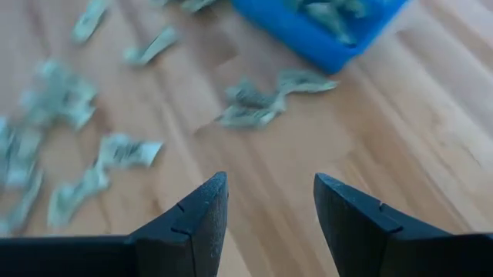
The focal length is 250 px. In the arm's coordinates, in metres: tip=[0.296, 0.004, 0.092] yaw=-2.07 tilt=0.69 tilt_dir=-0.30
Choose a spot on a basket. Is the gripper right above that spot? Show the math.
Basket: at (323, 46)
Spot straight below the gripper: (283, 199)
Offset right in the picture ≈ 0.039 m
Offset up in the picture ≈ 0.123 m
Picture right, in the arm's axes = (cos(yaw), sin(yaw)) = (cos(-2.07), sin(-2.07)) = (-0.479, -0.878)
Picture up, in the arm's axes = (-sin(yaw), cos(yaw)) = (0.878, -0.479)
Move = offset right * picture right + offset up * picture up = 0.039 * (-0.479, -0.878) + 0.123 * (0.878, -0.479) = (0.089, -0.093) m
Goal = tip + move = (0.296, 0.004) + (0.089, -0.093) = (0.385, -0.089) m
Length of the move = sqrt(0.089^2 + (-0.093)^2) = 0.129 m
Lined up (within 0.02 m)? 0.129 >= 0.02, so no
